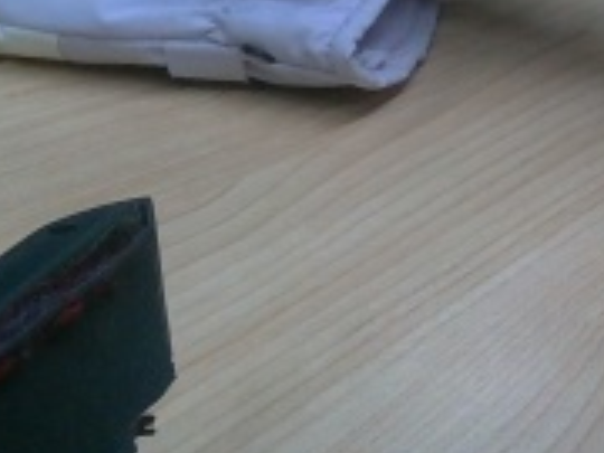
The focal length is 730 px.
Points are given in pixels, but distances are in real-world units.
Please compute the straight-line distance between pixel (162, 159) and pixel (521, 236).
Roughly 110 millimeters.
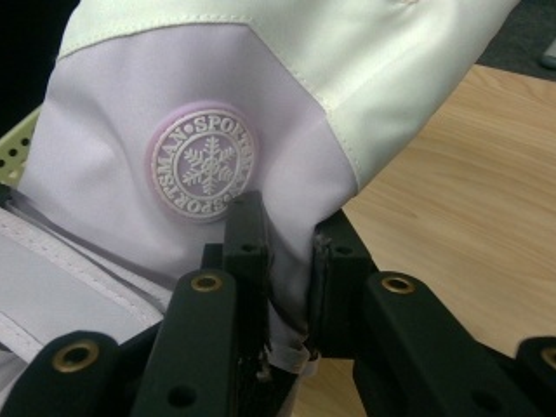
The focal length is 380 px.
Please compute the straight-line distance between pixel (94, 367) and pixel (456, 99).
Roughly 397 millimeters.
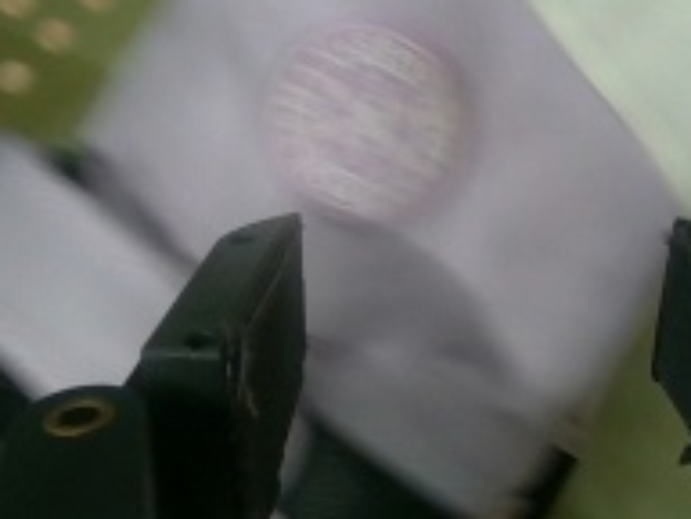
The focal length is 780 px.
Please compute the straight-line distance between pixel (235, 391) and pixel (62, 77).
Roughly 169 millimeters.
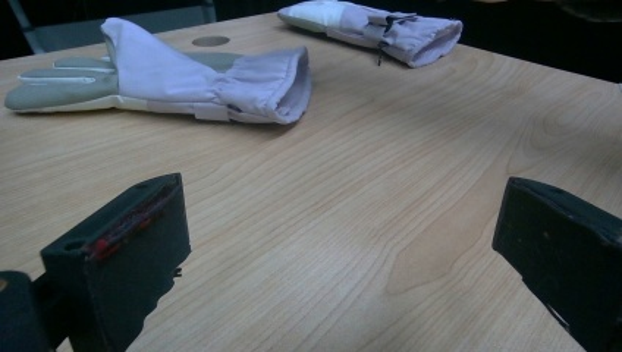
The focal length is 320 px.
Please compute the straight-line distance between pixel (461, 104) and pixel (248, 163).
Roughly 199 millimeters.
